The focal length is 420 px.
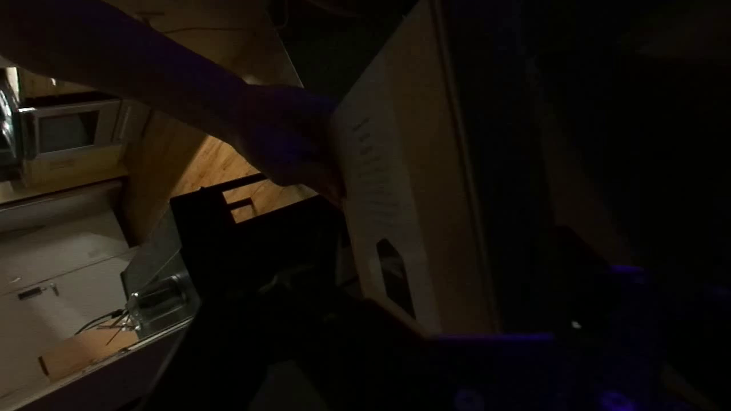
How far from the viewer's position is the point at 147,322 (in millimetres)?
1715

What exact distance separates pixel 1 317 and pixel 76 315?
604mm

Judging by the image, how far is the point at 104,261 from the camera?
469.4cm

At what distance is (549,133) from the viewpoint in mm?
564

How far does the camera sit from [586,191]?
1.814 feet

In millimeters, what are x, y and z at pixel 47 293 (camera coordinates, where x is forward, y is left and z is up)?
(4349, 3319, -894)

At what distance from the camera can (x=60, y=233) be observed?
461.1 centimetres

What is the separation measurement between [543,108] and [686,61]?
23.7 centimetres

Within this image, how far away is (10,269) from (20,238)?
341 mm

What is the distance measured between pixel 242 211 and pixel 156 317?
107.6 cm

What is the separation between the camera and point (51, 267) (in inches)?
175.00

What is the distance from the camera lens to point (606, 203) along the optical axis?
0.55 metres

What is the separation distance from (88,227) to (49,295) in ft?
2.65

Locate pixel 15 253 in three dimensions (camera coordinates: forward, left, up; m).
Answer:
(4.357, 3.657, -0.486)

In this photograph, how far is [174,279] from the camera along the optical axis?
162.8 cm

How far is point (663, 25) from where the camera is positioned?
2.020ft

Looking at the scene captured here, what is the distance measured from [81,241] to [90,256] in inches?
7.90

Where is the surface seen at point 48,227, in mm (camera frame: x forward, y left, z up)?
(4574, 3479, -224)
